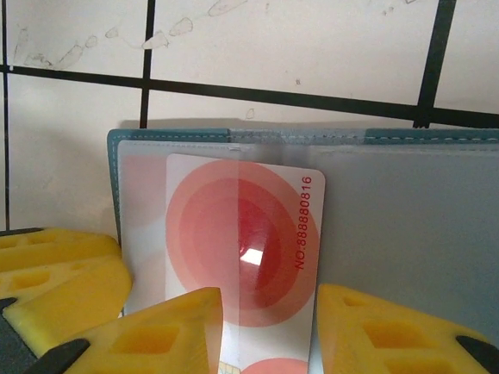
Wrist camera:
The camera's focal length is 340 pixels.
<question>Would a robot that believes the pink-marked card at pixel (242, 219) is further right than the wallet in this view be mistaken?</question>
<answer>yes</answer>
<question>In a Ken Burns effect going from the pink-marked card at pixel (242, 219) to the wallet, does the view drift right or left?</question>
<answer>right</answer>
